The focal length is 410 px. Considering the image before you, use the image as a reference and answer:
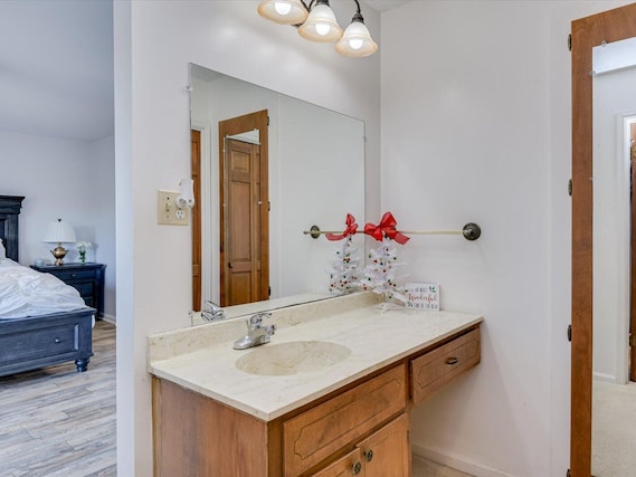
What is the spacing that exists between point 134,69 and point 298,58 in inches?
33.0

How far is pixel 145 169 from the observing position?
1.34 metres

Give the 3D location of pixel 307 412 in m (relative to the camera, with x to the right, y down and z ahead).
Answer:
(-0.03, 0.44, 1.06)

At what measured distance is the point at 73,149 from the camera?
5645 mm

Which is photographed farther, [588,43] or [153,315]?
[588,43]

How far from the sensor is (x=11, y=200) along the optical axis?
5.00m

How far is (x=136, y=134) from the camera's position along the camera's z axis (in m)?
1.31

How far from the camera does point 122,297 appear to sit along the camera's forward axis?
135 cm

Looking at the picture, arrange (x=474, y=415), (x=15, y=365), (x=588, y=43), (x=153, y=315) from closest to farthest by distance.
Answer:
(x=153, y=315) → (x=588, y=43) → (x=474, y=415) → (x=15, y=365)

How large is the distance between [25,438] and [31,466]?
0.38 meters

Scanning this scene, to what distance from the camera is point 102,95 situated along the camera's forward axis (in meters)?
3.85

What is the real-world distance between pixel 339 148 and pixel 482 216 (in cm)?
80

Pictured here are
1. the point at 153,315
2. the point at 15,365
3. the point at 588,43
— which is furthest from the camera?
the point at 15,365

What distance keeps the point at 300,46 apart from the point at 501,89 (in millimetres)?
979

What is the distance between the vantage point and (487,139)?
2.04 meters

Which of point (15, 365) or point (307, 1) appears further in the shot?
point (15, 365)

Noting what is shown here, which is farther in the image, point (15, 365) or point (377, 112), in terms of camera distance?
point (15, 365)

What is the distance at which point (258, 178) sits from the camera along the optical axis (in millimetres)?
1831

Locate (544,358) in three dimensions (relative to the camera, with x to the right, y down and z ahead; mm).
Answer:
(1017, 536, 1865)

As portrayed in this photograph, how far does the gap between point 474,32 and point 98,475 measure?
2.93 meters

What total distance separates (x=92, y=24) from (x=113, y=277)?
3730 mm

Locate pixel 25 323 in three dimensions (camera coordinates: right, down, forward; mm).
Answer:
(-2352, 682, 3314)

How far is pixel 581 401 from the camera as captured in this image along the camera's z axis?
1.72m
